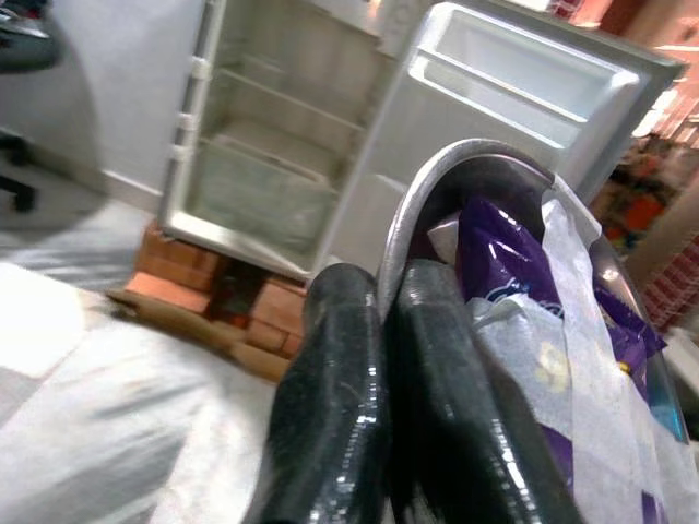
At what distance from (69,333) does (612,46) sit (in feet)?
3.992

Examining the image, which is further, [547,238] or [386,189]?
[386,189]

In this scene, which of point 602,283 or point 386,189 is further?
point 386,189

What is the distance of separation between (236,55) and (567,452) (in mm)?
1193

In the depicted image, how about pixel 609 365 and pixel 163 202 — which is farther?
pixel 163 202

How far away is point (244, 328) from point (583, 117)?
960 millimetres

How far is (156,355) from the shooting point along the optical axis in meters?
1.060

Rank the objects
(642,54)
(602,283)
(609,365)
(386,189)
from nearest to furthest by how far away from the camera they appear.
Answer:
1. (609,365)
2. (602,283)
3. (642,54)
4. (386,189)

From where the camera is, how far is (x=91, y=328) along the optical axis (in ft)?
3.447

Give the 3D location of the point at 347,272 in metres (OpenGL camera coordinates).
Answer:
(0.000, -0.003, -0.081)

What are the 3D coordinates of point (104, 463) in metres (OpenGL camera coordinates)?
(-0.464, -0.390, -0.831)

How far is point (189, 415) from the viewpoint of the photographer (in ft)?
3.164

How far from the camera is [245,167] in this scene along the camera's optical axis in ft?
3.653

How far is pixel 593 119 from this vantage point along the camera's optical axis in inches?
25.92

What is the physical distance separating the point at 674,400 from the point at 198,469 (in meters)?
0.914

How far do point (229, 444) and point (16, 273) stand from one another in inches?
27.39

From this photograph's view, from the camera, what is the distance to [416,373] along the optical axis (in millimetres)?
64

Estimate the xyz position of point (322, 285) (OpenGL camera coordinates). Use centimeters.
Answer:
(-0.5, -0.5, -8.0)

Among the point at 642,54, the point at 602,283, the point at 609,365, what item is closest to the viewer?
the point at 609,365

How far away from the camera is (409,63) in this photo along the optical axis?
2.576 feet

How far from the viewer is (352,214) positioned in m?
0.936

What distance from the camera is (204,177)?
1.129 meters

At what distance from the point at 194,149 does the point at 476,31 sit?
67.3 centimetres
